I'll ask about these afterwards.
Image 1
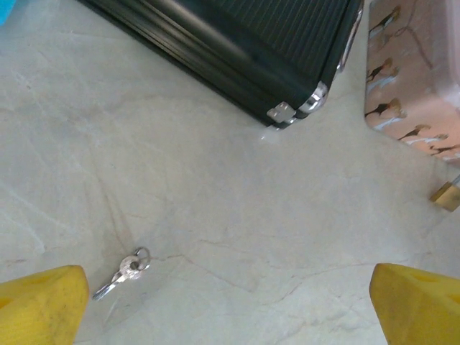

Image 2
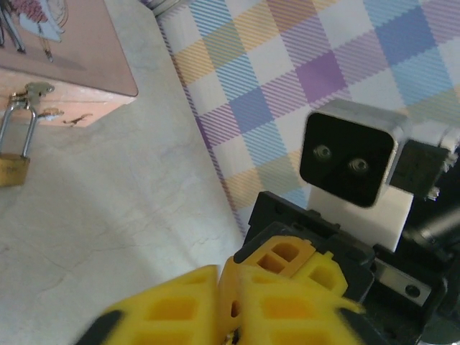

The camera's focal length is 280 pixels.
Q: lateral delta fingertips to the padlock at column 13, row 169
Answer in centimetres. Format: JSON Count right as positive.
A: {"right_cm": -17.9}
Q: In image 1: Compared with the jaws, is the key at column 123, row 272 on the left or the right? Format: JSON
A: {"estimate": "left"}
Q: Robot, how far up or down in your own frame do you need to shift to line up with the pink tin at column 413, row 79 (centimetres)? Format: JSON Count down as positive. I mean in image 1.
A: {"down_cm": -3.8}
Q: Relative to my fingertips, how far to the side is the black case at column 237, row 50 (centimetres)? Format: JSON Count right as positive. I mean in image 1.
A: {"right_cm": 0.7}
